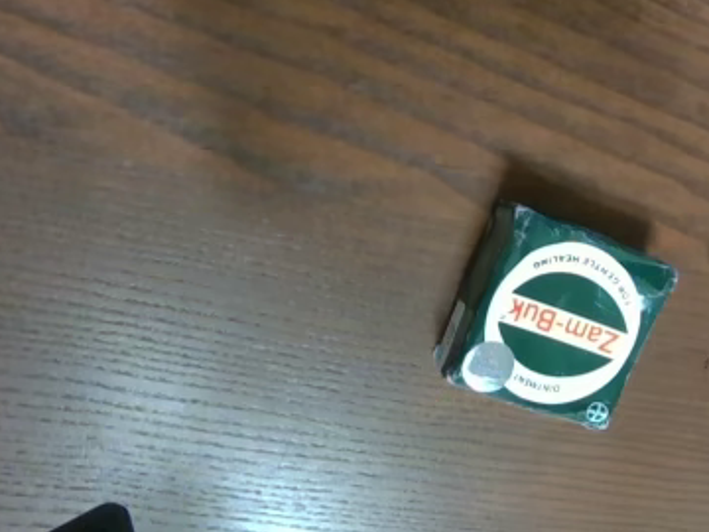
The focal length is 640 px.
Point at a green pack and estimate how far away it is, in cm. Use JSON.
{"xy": [560, 294], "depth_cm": 20.9}
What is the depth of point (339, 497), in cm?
23.7
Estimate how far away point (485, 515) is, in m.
0.253
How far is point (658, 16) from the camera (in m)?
0.222
